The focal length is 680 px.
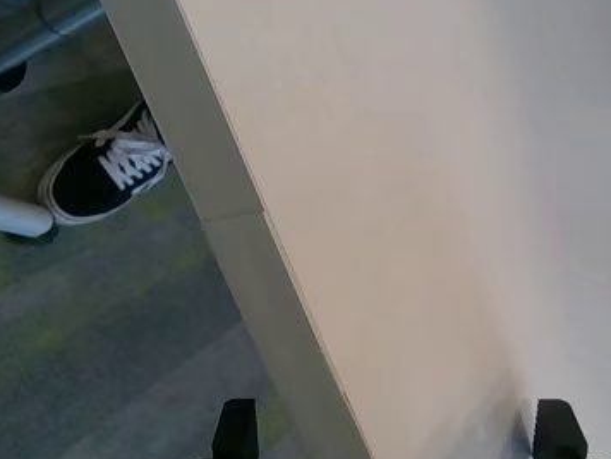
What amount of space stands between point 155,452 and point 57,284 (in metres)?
0.292

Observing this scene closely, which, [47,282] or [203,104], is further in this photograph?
[47,282]

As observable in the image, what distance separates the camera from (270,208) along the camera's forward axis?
0.117m

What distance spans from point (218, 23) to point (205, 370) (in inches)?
41.26

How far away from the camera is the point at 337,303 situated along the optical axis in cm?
12.3

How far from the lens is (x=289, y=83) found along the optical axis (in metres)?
0.120

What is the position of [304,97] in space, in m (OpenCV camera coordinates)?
(0.000, -0.023, 0.121)

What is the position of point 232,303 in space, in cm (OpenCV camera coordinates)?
(-12.5, 12.8, 118.4)

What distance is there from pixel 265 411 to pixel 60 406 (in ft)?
1.289

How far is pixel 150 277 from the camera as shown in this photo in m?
1.064

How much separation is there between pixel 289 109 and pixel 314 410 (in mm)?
55

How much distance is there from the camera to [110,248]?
101.5 cm

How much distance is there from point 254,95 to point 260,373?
1.133 meters

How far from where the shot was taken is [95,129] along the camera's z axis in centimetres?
102.3

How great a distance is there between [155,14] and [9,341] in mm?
863

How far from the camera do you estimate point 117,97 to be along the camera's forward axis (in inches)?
41.91

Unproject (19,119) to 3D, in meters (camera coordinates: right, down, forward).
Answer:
(-0.384, -0.148, 0.937)

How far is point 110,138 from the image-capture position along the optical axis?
962 millimetres

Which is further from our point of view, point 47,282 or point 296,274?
point 47,282

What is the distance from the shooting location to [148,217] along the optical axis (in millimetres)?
1078
